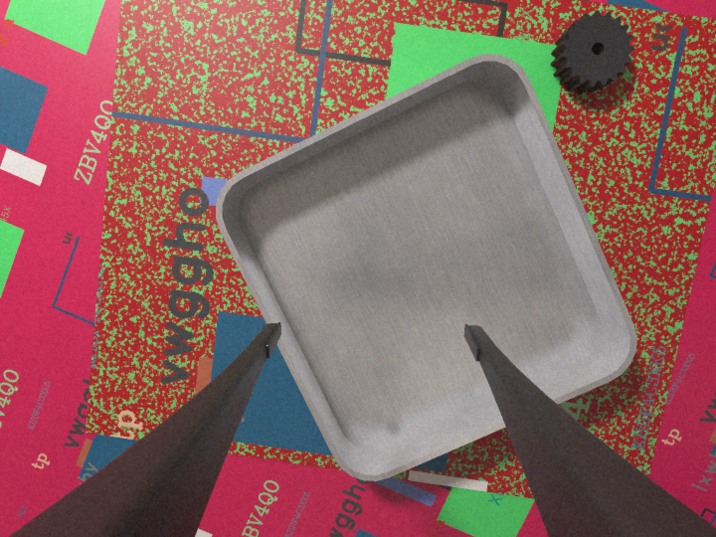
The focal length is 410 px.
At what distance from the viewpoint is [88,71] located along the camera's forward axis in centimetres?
22.5

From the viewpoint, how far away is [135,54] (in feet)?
0.733

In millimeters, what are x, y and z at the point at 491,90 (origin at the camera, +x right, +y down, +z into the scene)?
(71, -94, 219)

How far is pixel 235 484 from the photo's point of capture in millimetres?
247

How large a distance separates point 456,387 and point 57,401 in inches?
9.26

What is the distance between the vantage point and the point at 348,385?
0.773 feet

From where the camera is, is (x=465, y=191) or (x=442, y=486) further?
(x=442, y=486)

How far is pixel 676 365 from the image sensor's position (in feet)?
0.769

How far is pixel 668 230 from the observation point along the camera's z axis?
0.227 metres

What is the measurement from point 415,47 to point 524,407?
0.651 feet

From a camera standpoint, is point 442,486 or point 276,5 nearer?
point 276,5

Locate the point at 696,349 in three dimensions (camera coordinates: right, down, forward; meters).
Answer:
(0.192, 0.046, 0.233)

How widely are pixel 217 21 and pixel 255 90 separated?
0.041 metres

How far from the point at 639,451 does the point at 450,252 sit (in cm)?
16.2

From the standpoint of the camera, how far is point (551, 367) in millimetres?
232

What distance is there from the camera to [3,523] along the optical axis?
252 mm
